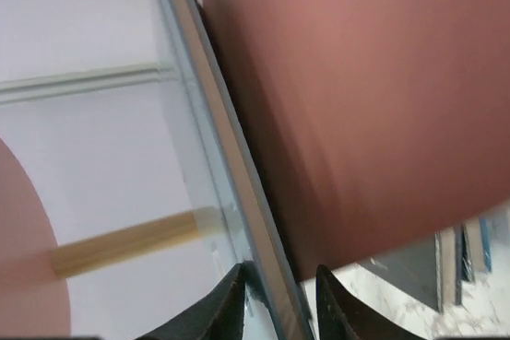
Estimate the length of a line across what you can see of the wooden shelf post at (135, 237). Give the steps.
Actual size: about 2.8 cm
Opposite edges: (132, 226), (141, 255)
Size in pixels = sqrt((141 - 132)^2 + (255 - 226)^2) = 30 px
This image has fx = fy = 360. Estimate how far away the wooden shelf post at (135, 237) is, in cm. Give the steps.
Depth = focal length * actual size / size in pixels = 360 * 2.8 / 30 = 33.6 cm
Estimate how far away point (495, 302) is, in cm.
32.0
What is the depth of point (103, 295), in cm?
71.9
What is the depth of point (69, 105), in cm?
66.1
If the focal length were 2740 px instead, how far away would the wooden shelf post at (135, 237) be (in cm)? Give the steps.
Depth = focal length * actual size / size in pixels = 2740 * 2.8 / 30 = 255.7 cm
